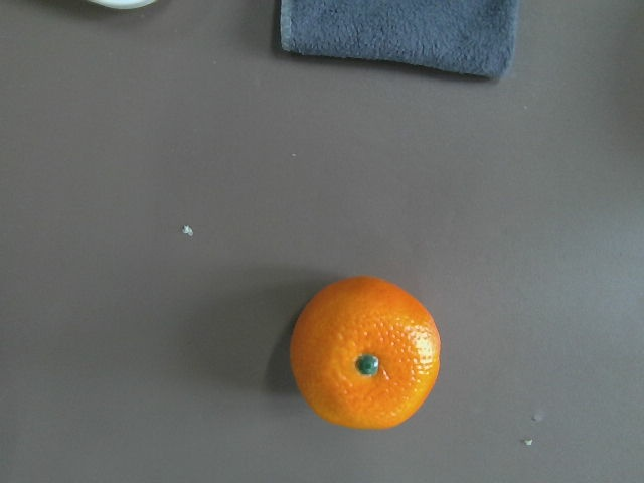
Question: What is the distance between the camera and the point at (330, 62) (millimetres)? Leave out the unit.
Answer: 252

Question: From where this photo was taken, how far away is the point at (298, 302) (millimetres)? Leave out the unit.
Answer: 257

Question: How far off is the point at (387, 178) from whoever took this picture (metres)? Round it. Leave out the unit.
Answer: 0.25

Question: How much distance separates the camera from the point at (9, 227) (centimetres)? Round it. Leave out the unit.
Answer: 25

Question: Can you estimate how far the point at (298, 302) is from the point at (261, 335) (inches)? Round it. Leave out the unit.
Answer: 1

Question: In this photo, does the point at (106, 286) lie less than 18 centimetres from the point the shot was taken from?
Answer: nope

